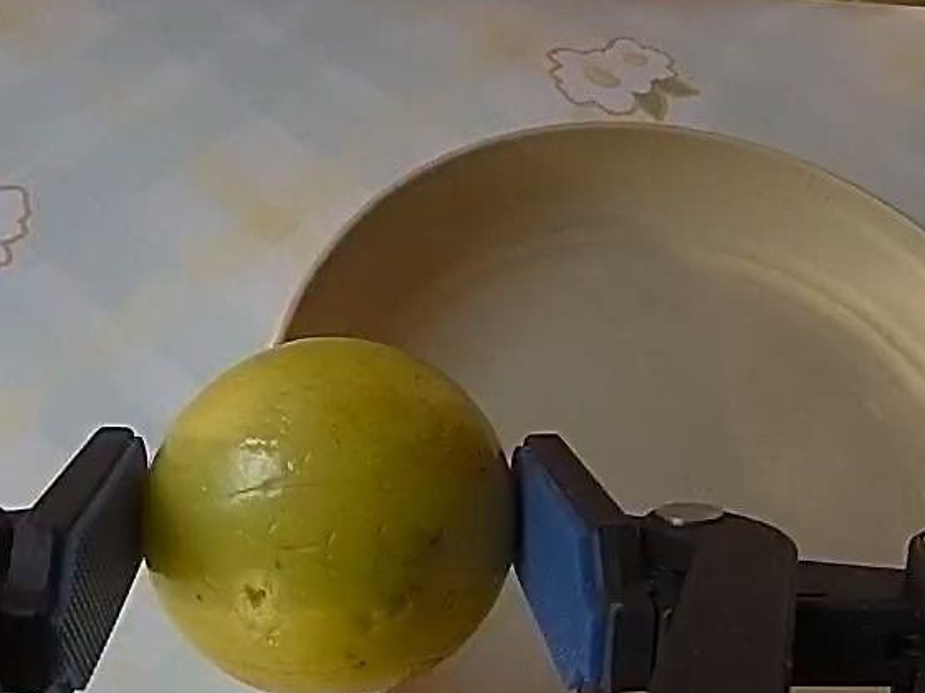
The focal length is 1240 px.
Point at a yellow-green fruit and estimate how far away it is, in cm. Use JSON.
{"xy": [331, 490], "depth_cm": 13.1}
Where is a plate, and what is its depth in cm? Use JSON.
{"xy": [709, 311], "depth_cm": 29.3}
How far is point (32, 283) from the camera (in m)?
0.280
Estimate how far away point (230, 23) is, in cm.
35.8
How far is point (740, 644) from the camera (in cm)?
8.0
